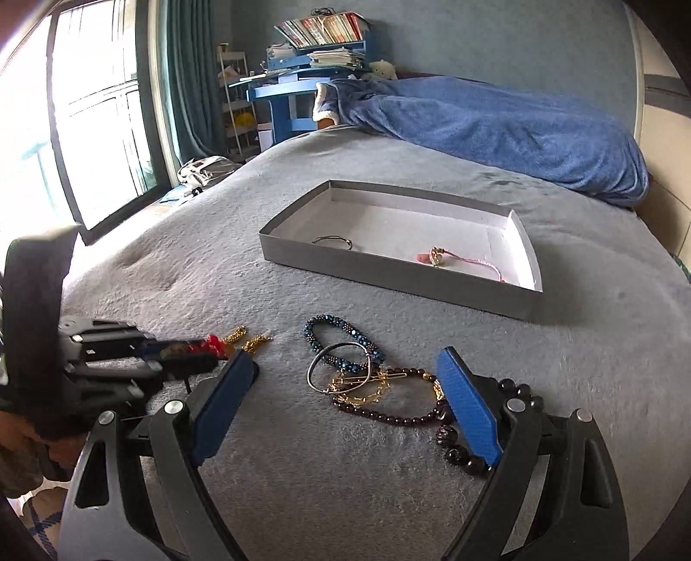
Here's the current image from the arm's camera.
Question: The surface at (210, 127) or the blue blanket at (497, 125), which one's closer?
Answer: The blue blanket at (497, 125).

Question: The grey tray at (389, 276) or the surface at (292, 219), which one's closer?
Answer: The grey tray at (389, 276).

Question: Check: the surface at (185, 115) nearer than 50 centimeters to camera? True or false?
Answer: false

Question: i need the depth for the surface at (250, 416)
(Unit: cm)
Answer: 15.5 centimeters from the camera.

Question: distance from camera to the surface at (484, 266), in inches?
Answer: Its depth is about 10.7 inches.

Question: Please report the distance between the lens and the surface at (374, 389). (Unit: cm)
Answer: Roughly 17.0 centimeters from the viewpoint.

